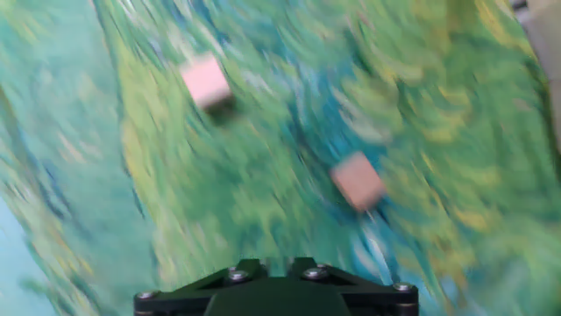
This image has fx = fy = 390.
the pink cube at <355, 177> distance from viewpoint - 12.4 inches.
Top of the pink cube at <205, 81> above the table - 1.1 inches.
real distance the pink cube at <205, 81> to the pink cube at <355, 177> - 5.5 inches.
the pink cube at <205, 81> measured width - 1.2 inches.
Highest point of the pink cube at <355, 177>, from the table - 1.1 inches.
